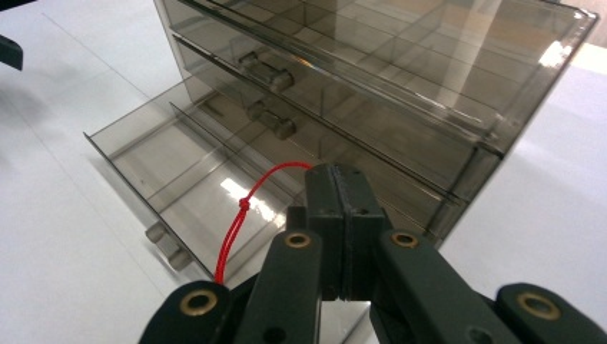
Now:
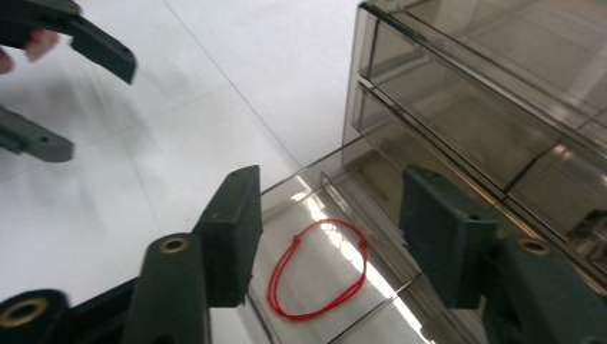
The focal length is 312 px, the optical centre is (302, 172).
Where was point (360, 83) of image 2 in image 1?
[173, 35]
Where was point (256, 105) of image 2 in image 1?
[132, 79]
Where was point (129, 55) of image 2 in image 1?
[14, 44]
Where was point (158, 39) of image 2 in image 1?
[46, 46]
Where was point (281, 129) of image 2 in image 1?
[151, 91]
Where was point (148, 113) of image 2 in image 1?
[43, 97]
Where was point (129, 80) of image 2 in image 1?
[19, 67]
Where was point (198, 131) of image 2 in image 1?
[86, 101]
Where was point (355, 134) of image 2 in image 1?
[188, 74]
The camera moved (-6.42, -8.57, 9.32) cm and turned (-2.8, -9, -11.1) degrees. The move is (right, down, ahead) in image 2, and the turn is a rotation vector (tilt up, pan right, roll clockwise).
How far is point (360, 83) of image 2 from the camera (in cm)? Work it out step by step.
Same point in image 1: (173, 35)
Lens distortion: small
Without the rotation = (173, 35) rotated by (2.8, 9, 11.1) degrees = (254, 6)
Parallax in x = 254 - 360 = -106 px
Pixels from centre = 254 - 302 = -48 px
Depth = (focal length * move right - pixels from centre * move ahead) / parallax = (312 * (-6.42) - (-48) * 9.32) / (-106) = (-2003.04 - (-447.36)) / (-106) = -1555.68 / (-106) = 14.7 cm
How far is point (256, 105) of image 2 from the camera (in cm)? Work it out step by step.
Same point in image 1: (132, 79)
Lens distortion: small
Without the rotation = (132, 79) rotated by (2.8, 9, 11.1) degrees = (209, 44)
Parallax in y = 44 - 105 = -61 px
Pixels from centre = 44 - 172 = -128 px
Depth = (focal length * move down - pixels from centre * move ahead) / parallax = (312 * (-8.57) - (-128) * 9.32) / (-61) = (-2673.84 - (-1192.96)) / (-61) = -1480.88 / (-61) = 24.3 cm
